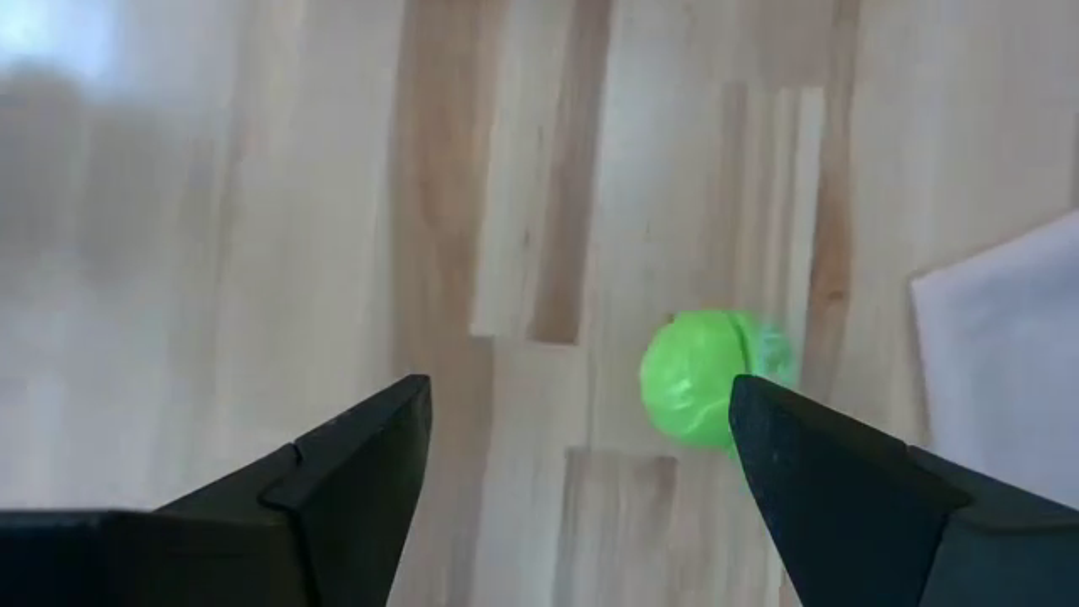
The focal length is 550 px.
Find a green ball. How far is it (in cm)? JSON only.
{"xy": [713, 346], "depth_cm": 18.6}
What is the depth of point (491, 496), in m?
0.224
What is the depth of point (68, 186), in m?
0.242
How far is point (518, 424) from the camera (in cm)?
22.5
